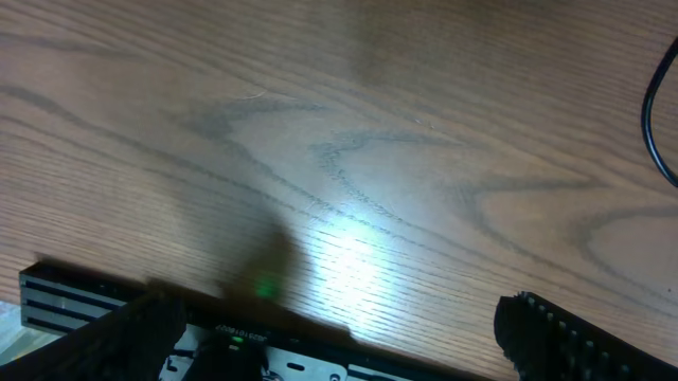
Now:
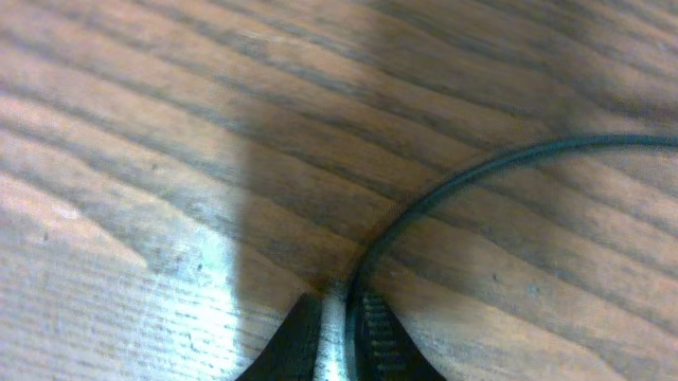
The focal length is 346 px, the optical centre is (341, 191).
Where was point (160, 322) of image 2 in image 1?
out of view
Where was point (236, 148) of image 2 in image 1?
out of view
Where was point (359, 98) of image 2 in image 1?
out of view
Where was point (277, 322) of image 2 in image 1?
on the gripper
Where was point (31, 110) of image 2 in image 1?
out of view
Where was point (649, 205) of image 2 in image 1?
out of view
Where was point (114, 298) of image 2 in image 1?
out of view
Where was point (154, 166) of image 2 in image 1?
out of view
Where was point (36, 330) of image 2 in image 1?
out of view
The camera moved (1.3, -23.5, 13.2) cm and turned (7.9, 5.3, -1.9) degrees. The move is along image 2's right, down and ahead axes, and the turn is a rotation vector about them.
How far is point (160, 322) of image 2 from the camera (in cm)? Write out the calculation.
Same point in image 1: out of view, so can't triangulate
Depth ≈ 9.8 cm
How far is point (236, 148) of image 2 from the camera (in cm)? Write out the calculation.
Same point in image 1: out of view, so can't triangulate
Depth ≈ 8.9 cm
